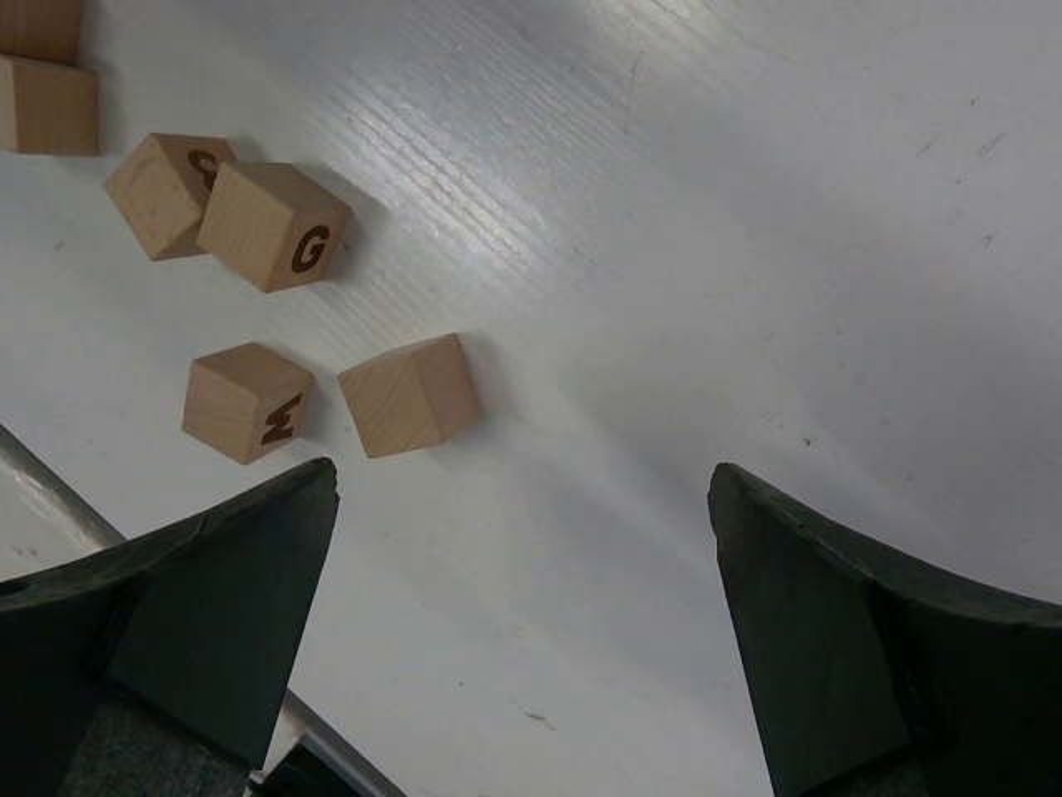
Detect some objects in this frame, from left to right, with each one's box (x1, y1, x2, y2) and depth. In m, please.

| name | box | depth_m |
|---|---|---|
| wooden letter cube | [0, 56, 98, 156] | 0.221 |
| wooden letter cube | [105, 133, 236, 261] | 0.204 |
| wooden letter cube | [183, 344, 314, 465] | 0.220 |
| wooden letter cube | [199, 163, 352, 292] | 0.196 |
| wooden letter cube | [339, 334, 481, 458] | 0.197 |

